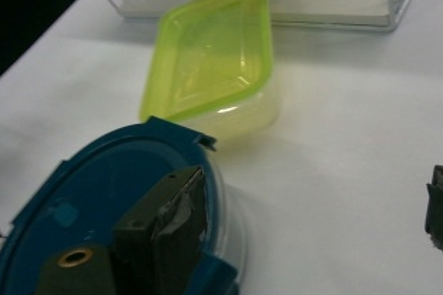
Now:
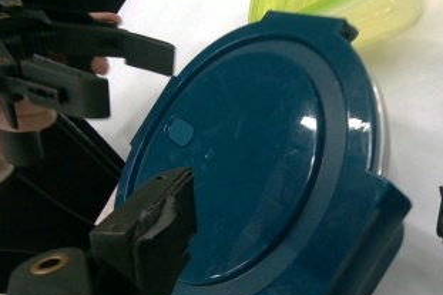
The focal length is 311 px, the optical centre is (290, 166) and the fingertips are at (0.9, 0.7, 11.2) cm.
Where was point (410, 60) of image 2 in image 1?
[268, 151]
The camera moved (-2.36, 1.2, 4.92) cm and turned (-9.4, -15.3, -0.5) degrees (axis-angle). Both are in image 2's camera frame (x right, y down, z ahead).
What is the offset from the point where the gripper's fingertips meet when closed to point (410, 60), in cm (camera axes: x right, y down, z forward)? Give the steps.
Same point in image 1: (268, 151)
Lens distortion: small
Corrected for the turn = (268, 151) rotated by (9.4, 15.3, 0.5) degrees = (353, 98)
Parallax in x = 353 - 410 = -57 px
Pixels from centre = 353 - 290 = 63 px
Depth = (focal length × move right - pixels from centre × move ahead) / parallax = (311 × (-2.36) - 63 × 4.92) / (-57) = (-733.96 - 309.96) / (-57) = -1043.92 / (-57) = 18.3 cm
Right of the camera = (x - centre x) × depth / focal length = (410 - 290) × 18.3 / 311 = 7.1 cm
Down from the camera = (y - centre y) × depth / focal length = (60 - 166) × 18.3 / 311 = -6.2 cm
From the fingertips = (right, down, depth) - fingertips = (7.1, -6.2, 18.3) - (0.9, 0.7, 11.2) = (6.2, -6.9, 7.1) cm
Is that point where the fingertips would close? no
